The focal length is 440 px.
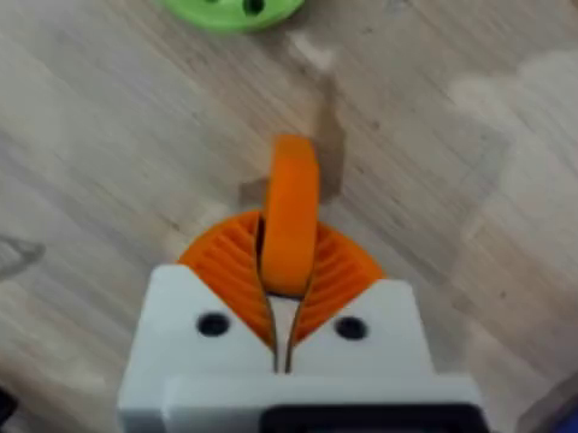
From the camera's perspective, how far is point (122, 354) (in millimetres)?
293

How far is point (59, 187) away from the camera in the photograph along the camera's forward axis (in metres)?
0.252

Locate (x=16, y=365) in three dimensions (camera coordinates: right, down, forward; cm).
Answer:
(-19.1, 10.5, 30.3)

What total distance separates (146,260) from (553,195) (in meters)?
0.231

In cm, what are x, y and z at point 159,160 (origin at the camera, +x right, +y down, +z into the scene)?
(-7.2, -3.1, 24.3)

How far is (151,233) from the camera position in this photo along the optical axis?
26.0 cm

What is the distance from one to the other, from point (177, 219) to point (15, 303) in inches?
5.18

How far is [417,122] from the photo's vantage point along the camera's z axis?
0.747ft

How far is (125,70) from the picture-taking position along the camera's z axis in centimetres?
22.7

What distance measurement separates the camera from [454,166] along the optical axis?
23.5 centimetres

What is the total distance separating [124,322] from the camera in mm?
284

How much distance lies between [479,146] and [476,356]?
131 millimetres

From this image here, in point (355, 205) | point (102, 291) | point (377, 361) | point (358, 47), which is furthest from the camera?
point (102, 291)

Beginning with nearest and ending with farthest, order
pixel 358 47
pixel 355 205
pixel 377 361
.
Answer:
pixel 377 361 < pixel 358 47 < pixel 355 205

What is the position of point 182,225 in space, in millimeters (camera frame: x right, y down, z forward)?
(-63, 5, 257)

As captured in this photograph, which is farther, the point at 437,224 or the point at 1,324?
the point at 1,324

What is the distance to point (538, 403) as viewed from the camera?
284 mm

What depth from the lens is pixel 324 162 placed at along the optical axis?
238mm

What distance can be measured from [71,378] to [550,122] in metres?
0.334

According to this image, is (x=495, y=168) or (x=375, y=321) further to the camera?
(x=495, y=168)

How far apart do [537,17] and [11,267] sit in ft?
1.066

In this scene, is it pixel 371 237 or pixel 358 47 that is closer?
pixel 358 47

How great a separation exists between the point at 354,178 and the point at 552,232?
0.111 metres
